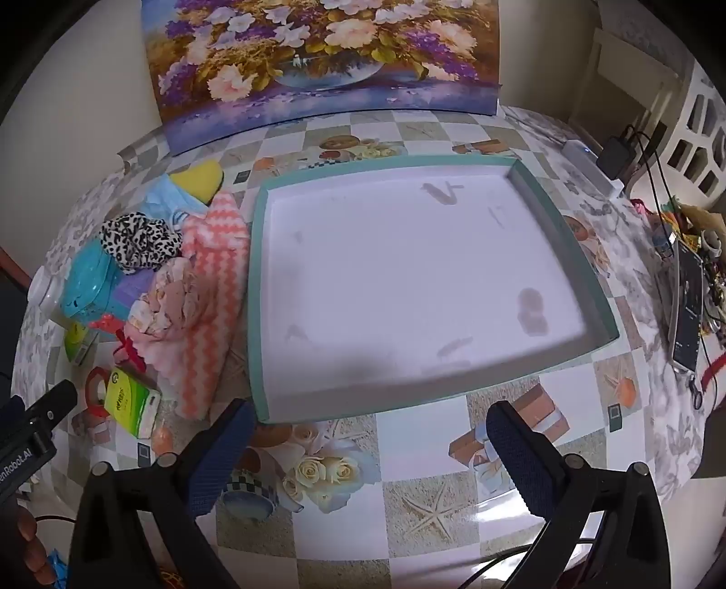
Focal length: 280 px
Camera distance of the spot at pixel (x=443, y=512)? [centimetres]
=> 15.5
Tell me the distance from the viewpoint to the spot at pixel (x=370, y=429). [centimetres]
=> 18.3
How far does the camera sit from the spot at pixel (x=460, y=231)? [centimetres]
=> 24.3
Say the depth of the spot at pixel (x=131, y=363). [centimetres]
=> 20.5
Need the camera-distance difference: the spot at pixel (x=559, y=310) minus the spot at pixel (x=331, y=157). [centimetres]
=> -9.4
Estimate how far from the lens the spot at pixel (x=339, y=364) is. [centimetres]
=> 19.9
